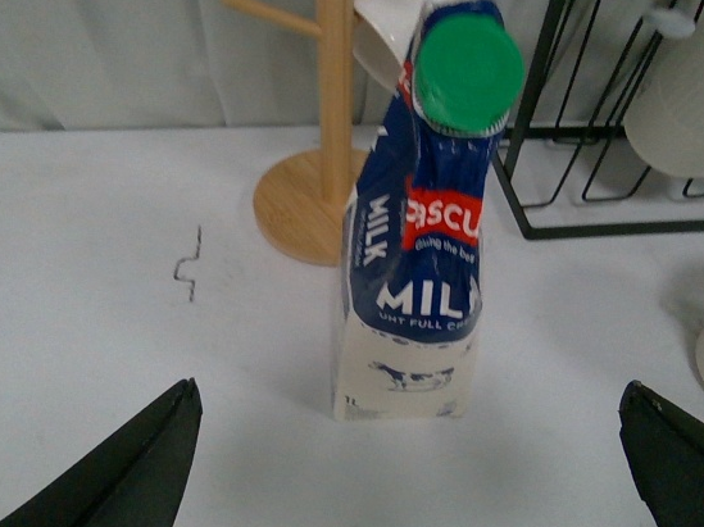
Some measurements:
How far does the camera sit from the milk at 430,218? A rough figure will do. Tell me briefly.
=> I'd estimate 16cm.
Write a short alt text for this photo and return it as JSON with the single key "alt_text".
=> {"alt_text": "Milk carton with a green cap on a white surface, in front of a wooden stand and a black wire rack, seen between two gripper fingers."}
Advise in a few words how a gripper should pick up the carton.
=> Grip its sides gently, keeping it upright.
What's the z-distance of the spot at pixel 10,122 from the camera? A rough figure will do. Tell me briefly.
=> Around 46cm.
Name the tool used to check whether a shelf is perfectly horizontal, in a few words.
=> A spirit level
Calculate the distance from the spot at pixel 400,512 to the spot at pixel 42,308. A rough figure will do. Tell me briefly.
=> About 26cm.
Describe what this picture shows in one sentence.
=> A blue and white milk carton with a green cap stands on a white surface between two dark gripper fingers, with a wooden stand and a black wire rack behind it.
